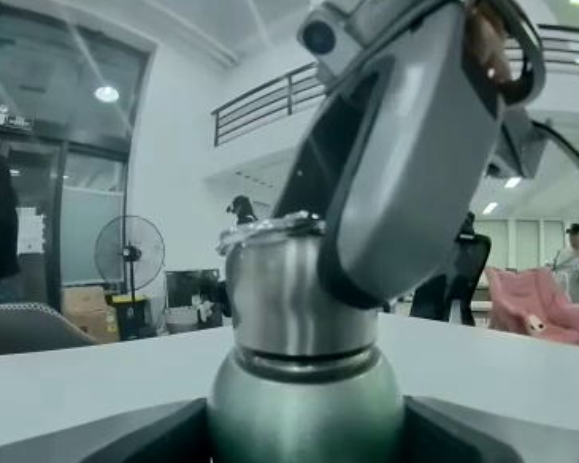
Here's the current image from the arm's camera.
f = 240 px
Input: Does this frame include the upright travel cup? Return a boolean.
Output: True
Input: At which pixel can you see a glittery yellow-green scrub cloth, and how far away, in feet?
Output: Not visible
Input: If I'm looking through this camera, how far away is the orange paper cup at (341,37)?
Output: Not in this picture
